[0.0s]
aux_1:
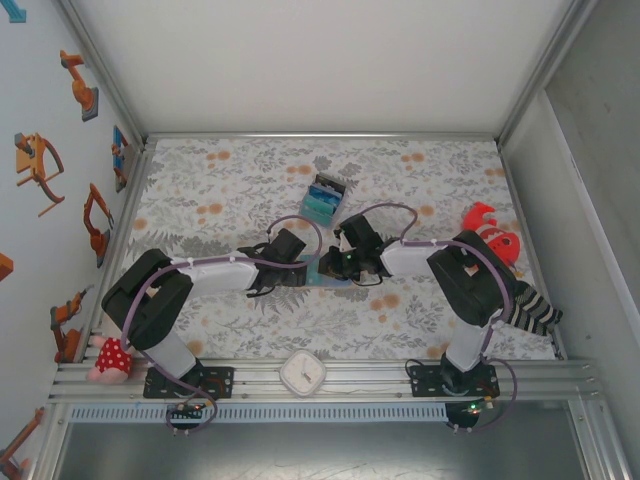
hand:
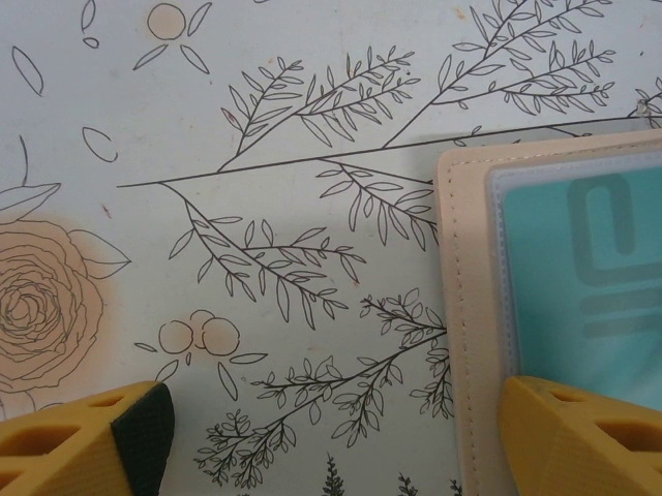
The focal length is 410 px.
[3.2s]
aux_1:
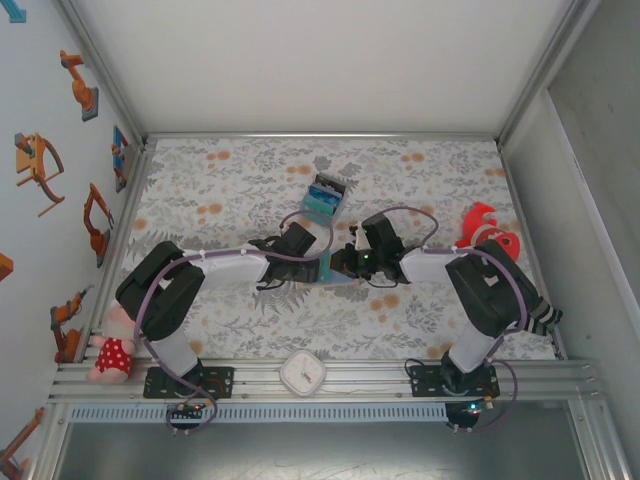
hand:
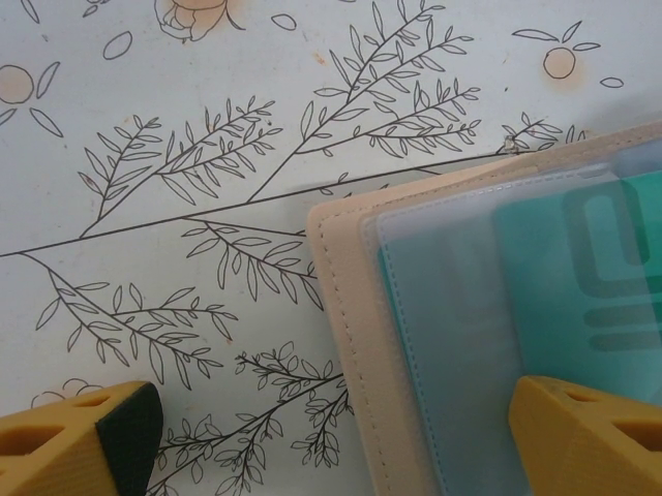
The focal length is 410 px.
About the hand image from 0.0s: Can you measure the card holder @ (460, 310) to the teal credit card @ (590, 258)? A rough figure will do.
3 cm
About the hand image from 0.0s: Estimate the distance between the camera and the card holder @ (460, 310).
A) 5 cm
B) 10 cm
B
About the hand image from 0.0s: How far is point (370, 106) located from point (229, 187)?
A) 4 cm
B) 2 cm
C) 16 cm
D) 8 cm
A
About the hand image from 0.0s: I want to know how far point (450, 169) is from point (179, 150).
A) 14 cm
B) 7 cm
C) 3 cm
B
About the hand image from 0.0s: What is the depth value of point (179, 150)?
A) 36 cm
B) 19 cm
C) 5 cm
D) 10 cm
D
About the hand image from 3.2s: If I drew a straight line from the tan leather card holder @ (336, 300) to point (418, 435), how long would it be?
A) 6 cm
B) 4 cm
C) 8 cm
B
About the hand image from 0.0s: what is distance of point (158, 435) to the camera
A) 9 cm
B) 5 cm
A
